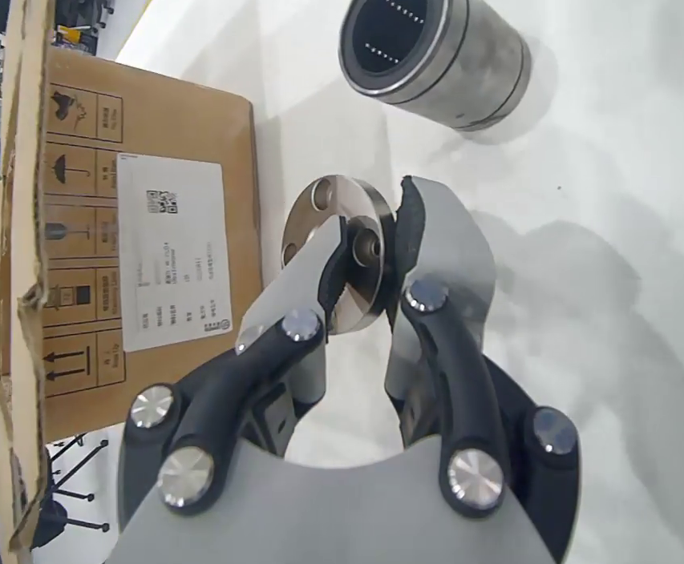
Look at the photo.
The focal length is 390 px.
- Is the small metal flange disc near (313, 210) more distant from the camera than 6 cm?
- Yes
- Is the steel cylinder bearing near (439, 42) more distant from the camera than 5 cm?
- Yes
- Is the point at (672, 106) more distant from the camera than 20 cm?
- No
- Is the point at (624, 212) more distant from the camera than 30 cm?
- No
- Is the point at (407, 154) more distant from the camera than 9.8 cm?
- Yes
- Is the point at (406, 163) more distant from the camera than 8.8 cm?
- Yes
